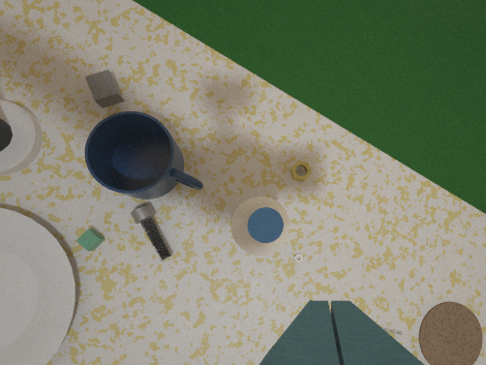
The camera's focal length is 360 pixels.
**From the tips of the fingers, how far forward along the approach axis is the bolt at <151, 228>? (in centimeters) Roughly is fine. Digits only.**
31

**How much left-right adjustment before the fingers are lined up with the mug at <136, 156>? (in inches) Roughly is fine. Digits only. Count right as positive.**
-9

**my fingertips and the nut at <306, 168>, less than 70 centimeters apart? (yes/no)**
yes

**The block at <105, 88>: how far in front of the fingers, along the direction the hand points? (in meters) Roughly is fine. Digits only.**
0.35

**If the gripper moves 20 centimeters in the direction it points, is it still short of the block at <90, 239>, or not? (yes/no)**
yes

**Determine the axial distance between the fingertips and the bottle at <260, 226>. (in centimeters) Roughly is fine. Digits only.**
18

